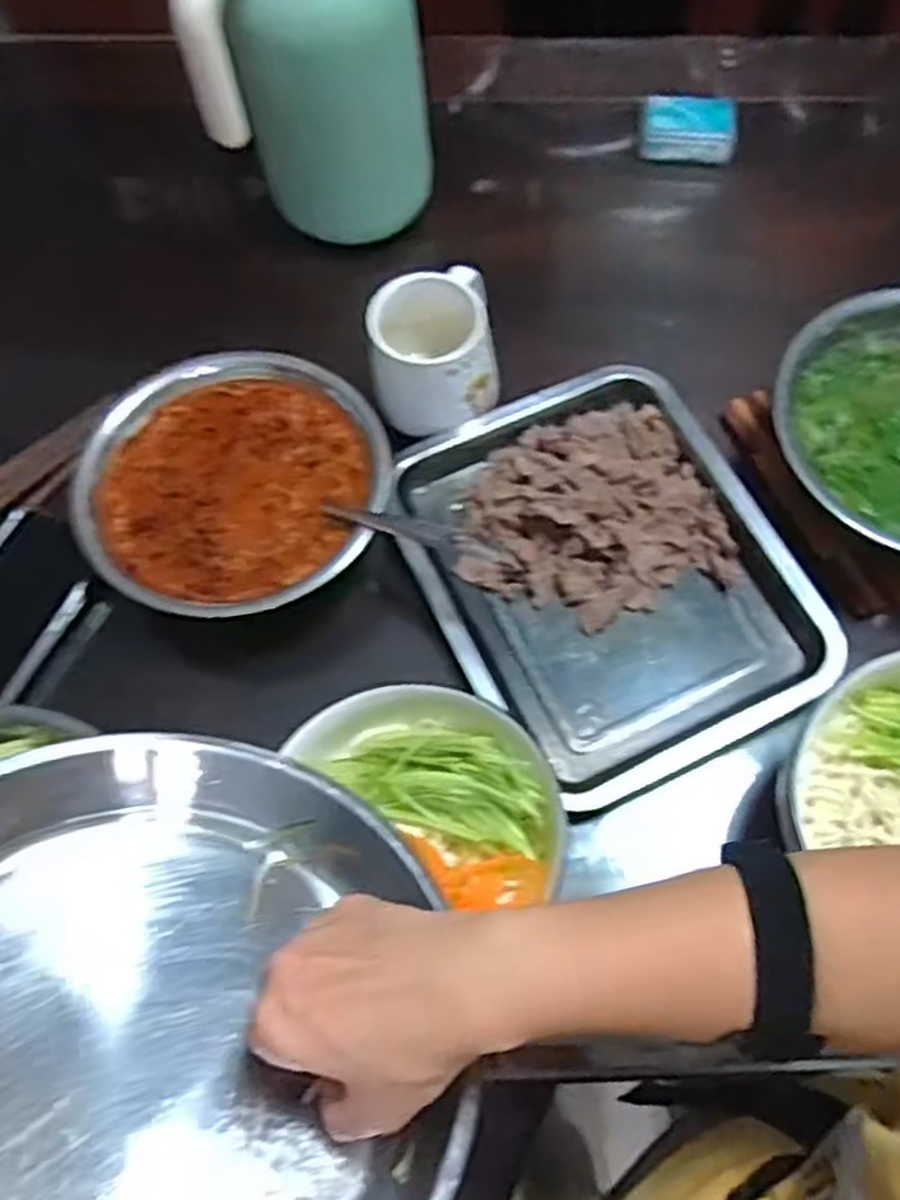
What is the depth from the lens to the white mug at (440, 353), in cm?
65.4
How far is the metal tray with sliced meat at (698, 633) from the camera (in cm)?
64.0
